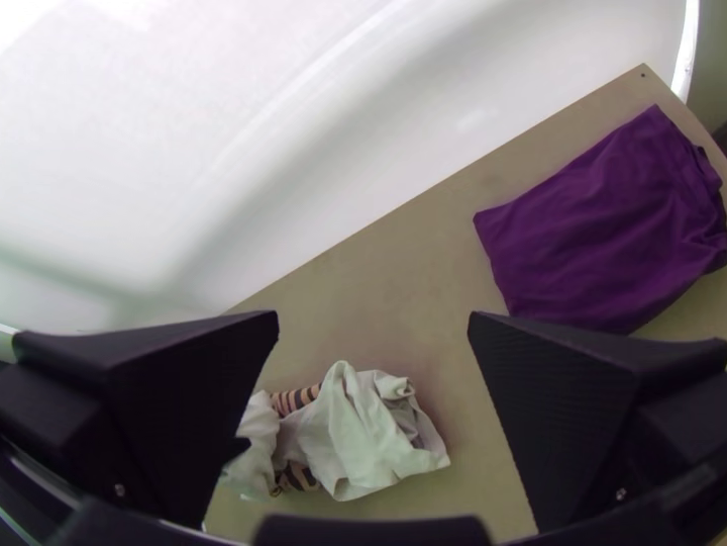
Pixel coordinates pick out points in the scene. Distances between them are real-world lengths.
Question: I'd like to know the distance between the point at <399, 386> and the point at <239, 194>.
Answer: 376 millimetres

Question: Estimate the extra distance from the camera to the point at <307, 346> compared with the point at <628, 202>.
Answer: 296 millimetres

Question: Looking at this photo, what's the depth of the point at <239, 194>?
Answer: 525 millimetres

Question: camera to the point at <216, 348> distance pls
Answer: 76 millimetres

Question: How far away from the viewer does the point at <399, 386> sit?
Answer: 404 millimetres

